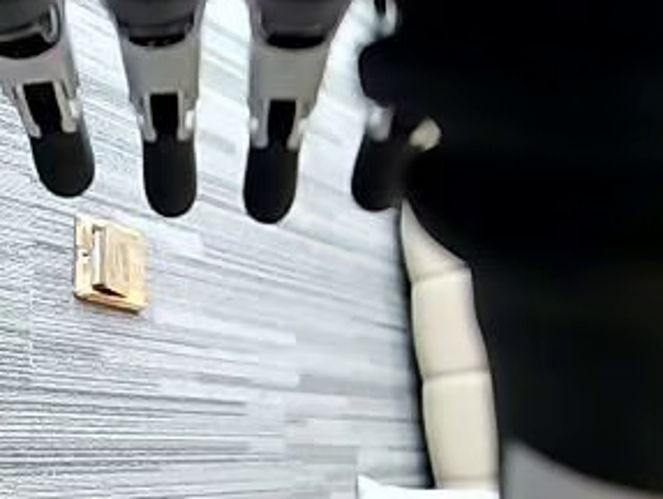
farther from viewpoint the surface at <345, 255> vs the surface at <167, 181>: The surface at <345, 255>.
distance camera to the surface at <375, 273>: 137.2 cm.
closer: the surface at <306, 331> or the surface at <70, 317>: The surface at <70, 317>.
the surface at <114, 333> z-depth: 84.3 cm.
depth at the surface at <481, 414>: 132.0 cm.
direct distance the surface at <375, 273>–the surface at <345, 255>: 10.3 cm.
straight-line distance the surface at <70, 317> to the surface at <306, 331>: 44.2 cm.
